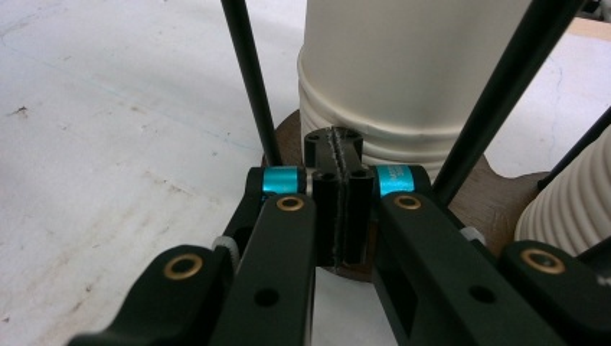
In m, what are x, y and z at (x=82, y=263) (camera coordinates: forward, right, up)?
(0.136, -0.097, -0.040)

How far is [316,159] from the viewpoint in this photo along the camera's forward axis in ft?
0.273

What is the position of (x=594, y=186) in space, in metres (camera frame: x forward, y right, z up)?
(0.088, 0.082, -0.004)

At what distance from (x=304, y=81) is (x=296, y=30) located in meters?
0.173

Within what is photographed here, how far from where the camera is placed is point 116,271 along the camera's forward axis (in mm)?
133

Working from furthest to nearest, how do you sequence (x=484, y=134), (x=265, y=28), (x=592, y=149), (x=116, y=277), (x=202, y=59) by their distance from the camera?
(x=265, y=28)
(x=202, y=59)
(x=116, y=277)
(x=592, y=149)
(x=484, y=134)

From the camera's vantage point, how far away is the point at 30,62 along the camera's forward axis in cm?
23.3

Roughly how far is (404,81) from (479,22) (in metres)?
0.020

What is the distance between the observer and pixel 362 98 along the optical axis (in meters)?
0.084

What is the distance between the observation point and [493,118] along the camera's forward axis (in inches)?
2.49

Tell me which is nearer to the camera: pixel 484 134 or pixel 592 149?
pixel 484 134

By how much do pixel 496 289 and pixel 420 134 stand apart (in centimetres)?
4.7

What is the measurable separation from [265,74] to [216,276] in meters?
0.182

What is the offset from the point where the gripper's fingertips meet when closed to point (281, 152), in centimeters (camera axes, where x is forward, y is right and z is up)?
(4.3, -2.0, 1.7)

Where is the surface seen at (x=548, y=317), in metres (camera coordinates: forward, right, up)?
(0.046, 0.036, -0.021)

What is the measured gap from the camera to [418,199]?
6.5cm

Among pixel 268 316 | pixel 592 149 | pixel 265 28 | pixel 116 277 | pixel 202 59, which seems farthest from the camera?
pixel 265 28

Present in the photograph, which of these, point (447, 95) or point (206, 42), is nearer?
point (447, 95)

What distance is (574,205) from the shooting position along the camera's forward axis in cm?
9.4

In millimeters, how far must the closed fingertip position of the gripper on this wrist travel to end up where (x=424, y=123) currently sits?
41

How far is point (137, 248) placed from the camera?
13.9 cm

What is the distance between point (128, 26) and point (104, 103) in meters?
0.100

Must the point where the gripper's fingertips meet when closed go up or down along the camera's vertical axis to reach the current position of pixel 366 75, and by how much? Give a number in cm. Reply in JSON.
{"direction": "up", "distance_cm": 3.2}

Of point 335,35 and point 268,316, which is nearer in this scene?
point 268,316

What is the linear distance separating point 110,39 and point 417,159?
269 mm

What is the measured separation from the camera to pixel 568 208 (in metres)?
0.097

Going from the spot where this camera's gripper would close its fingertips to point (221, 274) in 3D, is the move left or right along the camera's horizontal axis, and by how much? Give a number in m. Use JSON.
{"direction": "left", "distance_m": 0.023}
